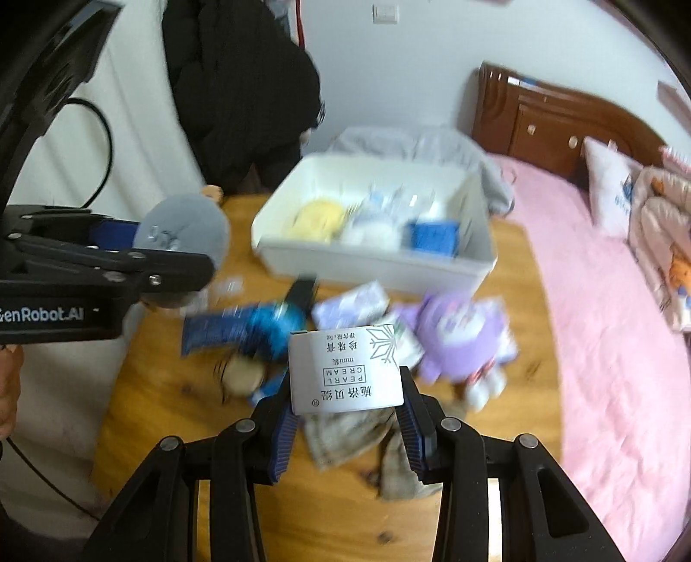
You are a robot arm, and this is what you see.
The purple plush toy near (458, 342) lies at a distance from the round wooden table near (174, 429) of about 356 millimetres.
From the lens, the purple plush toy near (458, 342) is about 247 millimetres away.
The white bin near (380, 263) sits 304 millimetres from the camera.
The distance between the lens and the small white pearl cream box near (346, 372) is 89 millimetres.
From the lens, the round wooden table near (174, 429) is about 262 millimetres away.
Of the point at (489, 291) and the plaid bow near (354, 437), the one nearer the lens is the plaid bow near (354, 437).
